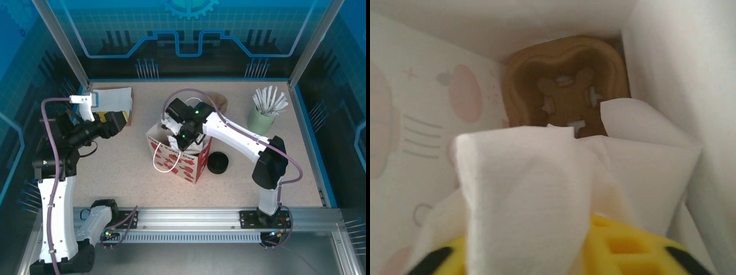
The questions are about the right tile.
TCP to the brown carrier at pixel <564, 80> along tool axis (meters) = 0.155
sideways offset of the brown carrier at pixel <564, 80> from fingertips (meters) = right 0.009
